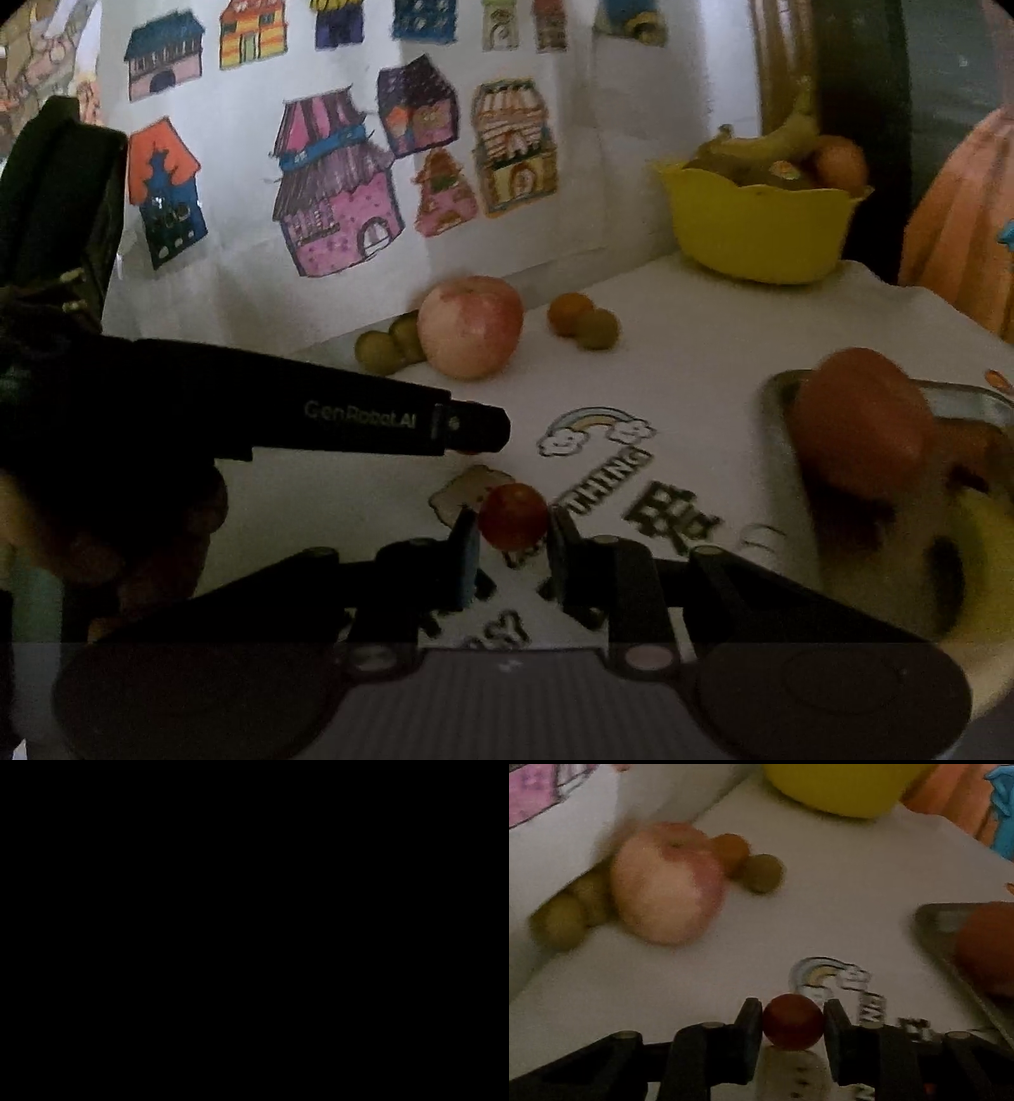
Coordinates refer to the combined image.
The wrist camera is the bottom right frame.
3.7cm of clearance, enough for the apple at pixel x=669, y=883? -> No
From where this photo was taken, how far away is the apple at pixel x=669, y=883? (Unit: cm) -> 18.2cm
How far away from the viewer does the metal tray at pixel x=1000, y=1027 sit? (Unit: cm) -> 21.4cm
